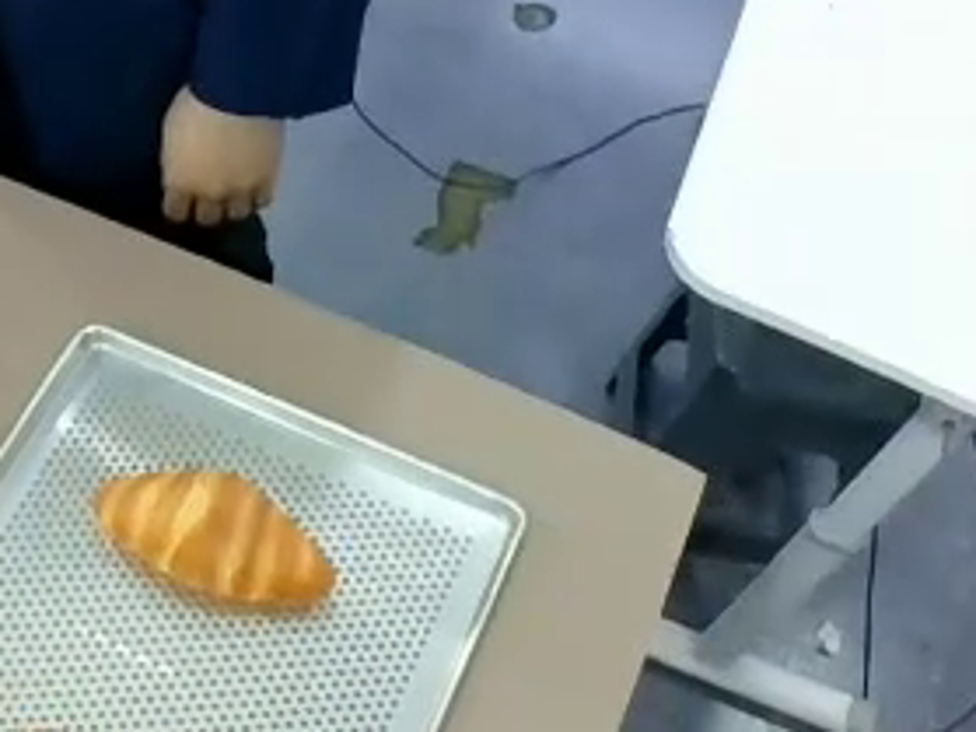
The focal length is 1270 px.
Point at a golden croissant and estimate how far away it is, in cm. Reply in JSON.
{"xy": [208, 530], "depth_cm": 69.7}
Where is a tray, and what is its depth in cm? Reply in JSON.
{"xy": [285, 730], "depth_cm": 70.0}
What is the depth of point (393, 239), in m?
1.948
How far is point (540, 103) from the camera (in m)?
2.100
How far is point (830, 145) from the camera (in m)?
0.942
